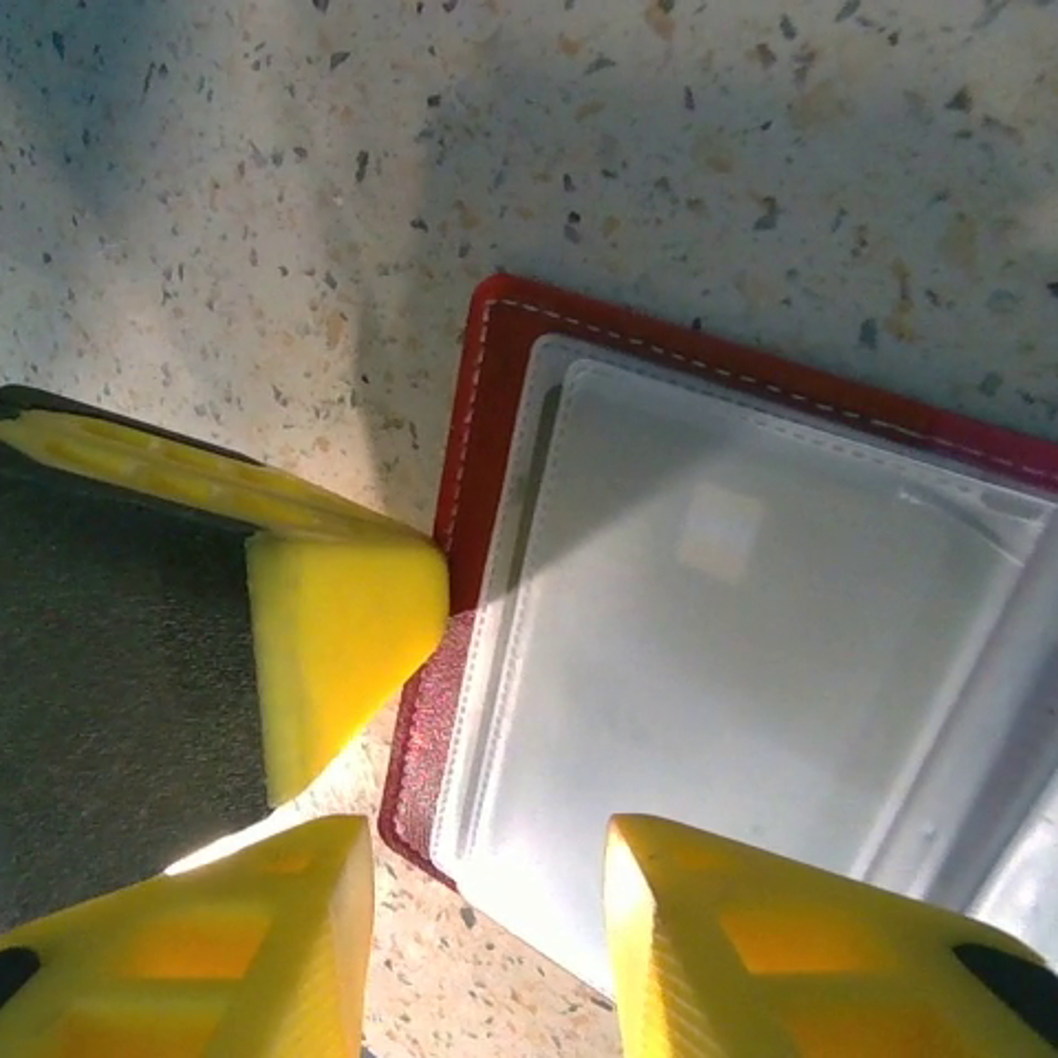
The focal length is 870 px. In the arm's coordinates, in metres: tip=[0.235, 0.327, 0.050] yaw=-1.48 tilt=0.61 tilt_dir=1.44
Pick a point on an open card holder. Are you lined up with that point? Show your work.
Open card holder: pixel (759, 618)
Where the gripper would land, going straight down: (633, 710)
Gap right in the picture: about 0.017 m
Gap up in the picture: about 0.019 m
Picture right, in the arm's axes = (cos(yaw), sin(yaw)) = (cos(-1.48), sin(-1.48)) = (0.091, -0.996)
Picture up, in the arm's axes = (-sin(yaw), cos(yaw)) = (0.996, 0.091)
Move = gap right * picture right + gap up * picture up = 0.017 * (0.091, -0.996) + 0.019 * (0.996, 0.091) = (0.020, -0.015) m
New position = tip + move = (0.235, 0.327) + (0.020, -0.015) = (0.255, 0.312) m
Length of the move = sqrt(0.020^2 + (-0.015)^2) = 0.025 m
Lined up (within 0.02 m)? 0.025 >= 0.02, so no
